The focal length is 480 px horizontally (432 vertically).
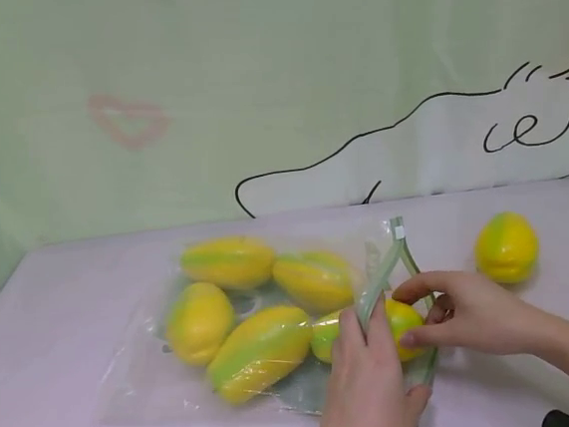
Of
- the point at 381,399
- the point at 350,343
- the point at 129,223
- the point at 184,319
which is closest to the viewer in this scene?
the point at 381,399

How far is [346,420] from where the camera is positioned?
316 millimetres

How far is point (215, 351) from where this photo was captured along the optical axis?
1.547 ft

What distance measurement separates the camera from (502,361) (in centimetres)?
42.1

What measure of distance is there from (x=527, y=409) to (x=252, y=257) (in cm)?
32.6

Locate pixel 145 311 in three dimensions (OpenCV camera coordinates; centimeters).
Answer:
(-14.6, 11.6, 54.2)

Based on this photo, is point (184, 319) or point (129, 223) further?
point (129, 223)

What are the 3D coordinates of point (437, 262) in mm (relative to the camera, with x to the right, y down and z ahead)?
(218, 78, 659)

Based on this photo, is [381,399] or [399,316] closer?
[381,399]

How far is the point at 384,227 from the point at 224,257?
0.629ft

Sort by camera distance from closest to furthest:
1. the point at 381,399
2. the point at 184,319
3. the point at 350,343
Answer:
the point at 381,399 < the point at 350,343 < the point at 184,319

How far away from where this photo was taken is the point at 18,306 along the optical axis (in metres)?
0.64

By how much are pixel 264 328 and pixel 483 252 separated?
244mm

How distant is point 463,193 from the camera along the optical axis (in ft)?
2.16

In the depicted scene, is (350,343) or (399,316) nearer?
(350,343)

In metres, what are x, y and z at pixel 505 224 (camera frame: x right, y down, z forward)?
(0.244, 0.013, 0.496)

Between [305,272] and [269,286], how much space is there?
0.191ft

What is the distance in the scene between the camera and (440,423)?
39.7 cm

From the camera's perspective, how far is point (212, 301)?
0.51 meters

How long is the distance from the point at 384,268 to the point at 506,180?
0.33 meters

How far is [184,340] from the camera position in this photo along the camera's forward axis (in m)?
0.48

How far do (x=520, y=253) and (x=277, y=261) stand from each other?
26.5 centimetres

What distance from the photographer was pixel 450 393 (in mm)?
415
